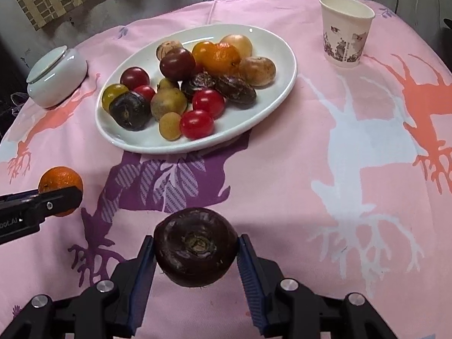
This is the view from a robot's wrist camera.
If the dark brown round fruit seen at [196, 245] and the pale ceramic jar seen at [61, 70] swapped places, would the dark brown round fruit seen at [196, 245] look smaller to the camera afterward?
(A) yes (B) no
Answer:
(A) yes
From the camera's view, does putting your hand on the left side of the paper cup and pushing move the paper cup toward the orange seen at [223, 62]?
(A) no (B) yes
Answer:
(A) no
Hit the paper cup from its left side, as seen in the image: would it move toward the picture's middle?
(A) no (B) yes
Answer:
(A) no
If you swept your gaze across the photo from one side edge to the other, which edge, left or right, should you start from to reach the pale ceramic jar as late as possible?
(A) right (B) left
Answer:
(A) right
If a depth cutoff kept only the closer of the pale ceramic jar and the paper cup, would the pale ceramic jar be kept?
(A) yes (B) no
Answer:
(B) no
Were the orange seen at [223, 62] swapped with the pale ceramic jar, would the orange seen at [223, 62] move toward the right side of the frame?
(A) yes (B) no
Answer:
(B) no
